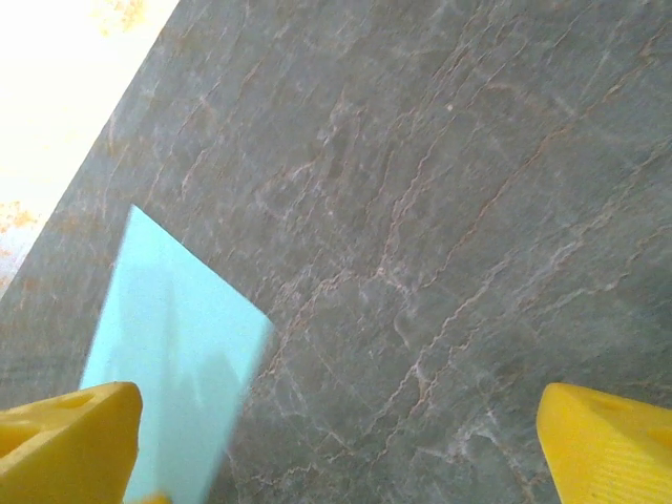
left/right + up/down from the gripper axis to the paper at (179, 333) Left: 11cm, then down: 10cm
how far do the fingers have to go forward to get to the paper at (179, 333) Approximately 16cm
